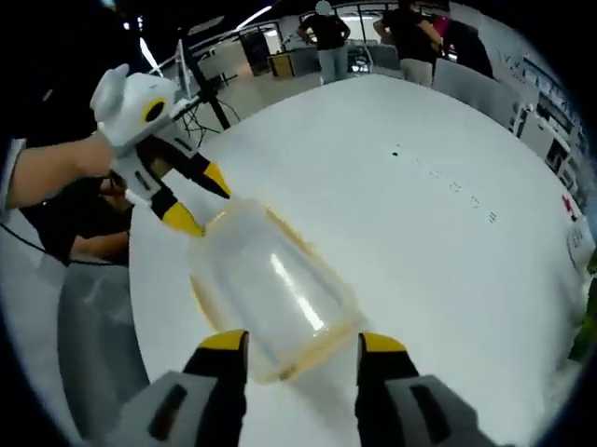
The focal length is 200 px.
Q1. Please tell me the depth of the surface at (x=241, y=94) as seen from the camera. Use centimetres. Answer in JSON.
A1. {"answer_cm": 319.4}

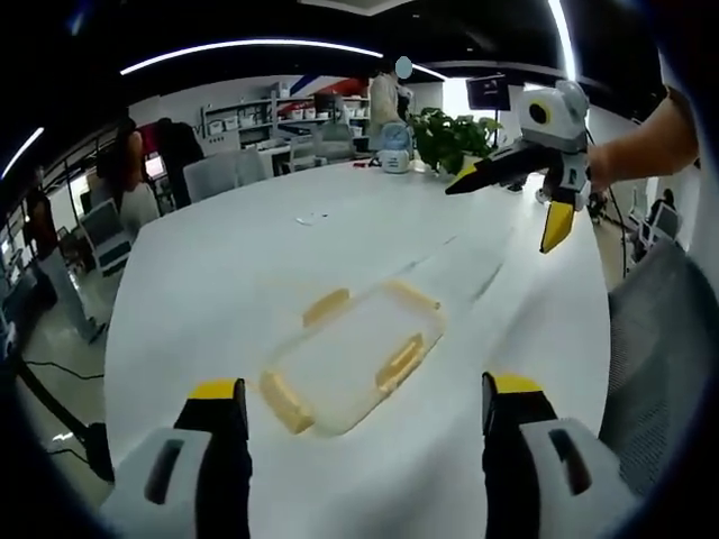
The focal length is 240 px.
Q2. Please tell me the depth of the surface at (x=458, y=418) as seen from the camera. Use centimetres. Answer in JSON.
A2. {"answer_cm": 16.1}

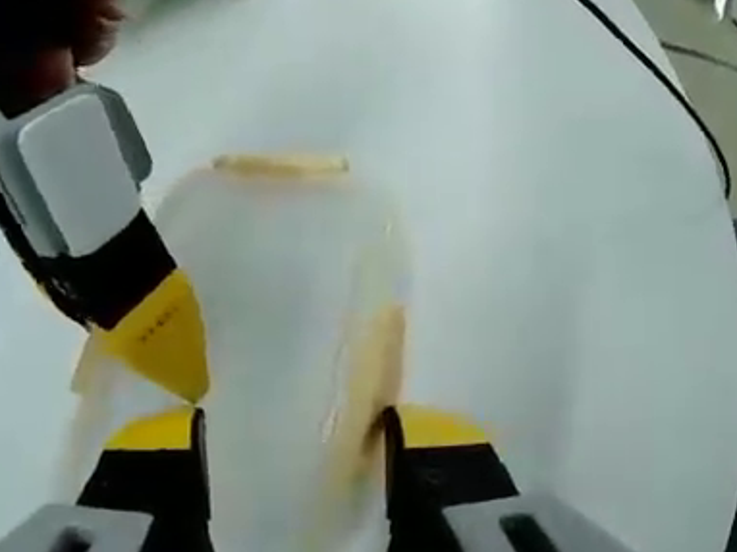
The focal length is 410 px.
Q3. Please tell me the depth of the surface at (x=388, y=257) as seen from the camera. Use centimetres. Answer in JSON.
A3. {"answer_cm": 22.4}

